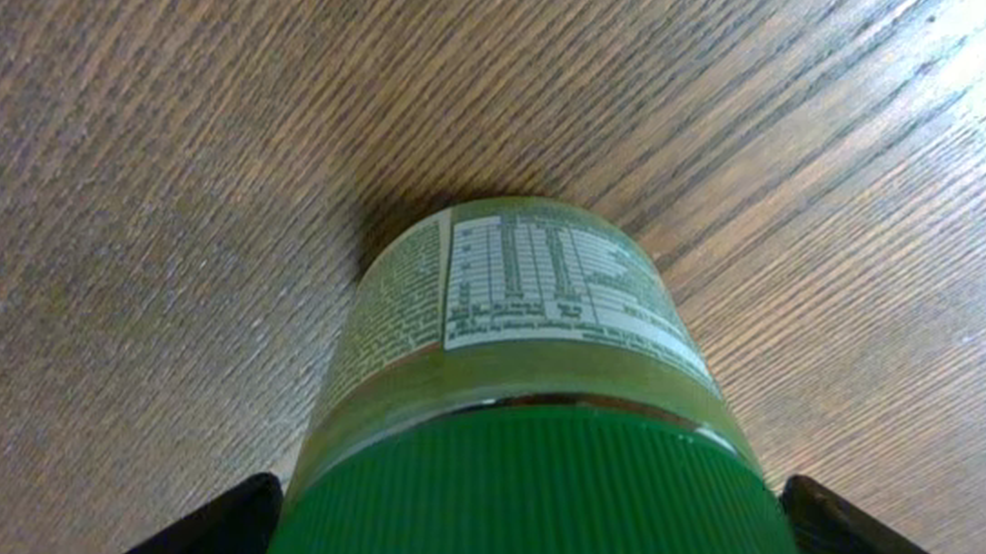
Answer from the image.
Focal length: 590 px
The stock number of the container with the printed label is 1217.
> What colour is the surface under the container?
The wood-grained surface is brown.
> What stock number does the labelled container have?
1217
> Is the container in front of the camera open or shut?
Shut, with its lid on
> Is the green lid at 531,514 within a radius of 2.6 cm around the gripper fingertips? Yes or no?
No
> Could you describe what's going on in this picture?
A container with a ridged green lid is seen from above, close to the camera, with black gripper fingers on either side of it. Its label carries small print and a table, and it is over a brown surface with a streaky wood grain.
